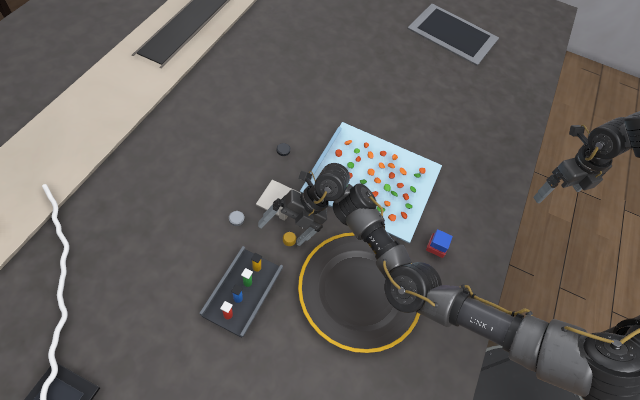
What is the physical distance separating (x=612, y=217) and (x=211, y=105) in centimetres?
205.3

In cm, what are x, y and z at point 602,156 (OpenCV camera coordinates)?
(58.6, -9.0, 95.3)

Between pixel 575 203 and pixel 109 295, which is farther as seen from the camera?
pixel 575 203

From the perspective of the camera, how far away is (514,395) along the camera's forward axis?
1.56 m

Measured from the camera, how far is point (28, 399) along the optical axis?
3.158ft

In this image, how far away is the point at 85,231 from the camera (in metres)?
1.18

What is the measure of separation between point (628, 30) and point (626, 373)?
2731 millimetres

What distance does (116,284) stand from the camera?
1.12m

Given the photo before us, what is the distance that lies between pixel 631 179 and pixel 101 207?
8.451 ft

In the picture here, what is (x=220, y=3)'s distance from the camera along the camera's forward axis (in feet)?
5.52

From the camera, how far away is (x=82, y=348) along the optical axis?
3.401ft

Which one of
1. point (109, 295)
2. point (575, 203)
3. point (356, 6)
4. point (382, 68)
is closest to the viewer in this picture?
point (109, 295)

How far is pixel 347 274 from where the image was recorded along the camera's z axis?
1192 mm

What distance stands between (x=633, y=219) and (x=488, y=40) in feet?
4.31

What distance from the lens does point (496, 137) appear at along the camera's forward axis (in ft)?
4.93

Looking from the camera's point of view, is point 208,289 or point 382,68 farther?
point 382,68

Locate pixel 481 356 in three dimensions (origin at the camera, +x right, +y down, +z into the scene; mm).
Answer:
(395, 382, 1122)

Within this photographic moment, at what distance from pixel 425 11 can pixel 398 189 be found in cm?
86.3

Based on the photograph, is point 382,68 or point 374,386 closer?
point 374,386

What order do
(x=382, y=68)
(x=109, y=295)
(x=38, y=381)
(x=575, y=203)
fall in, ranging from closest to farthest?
(x=38, y=381) < (x=109, y=295) < (x=382, y=68) < (x=575, y=203)

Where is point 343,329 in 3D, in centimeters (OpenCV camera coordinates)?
(5.7, 31.2, 110.7)

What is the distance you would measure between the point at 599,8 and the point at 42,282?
311.5 centimetres

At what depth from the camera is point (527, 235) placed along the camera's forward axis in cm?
221.0
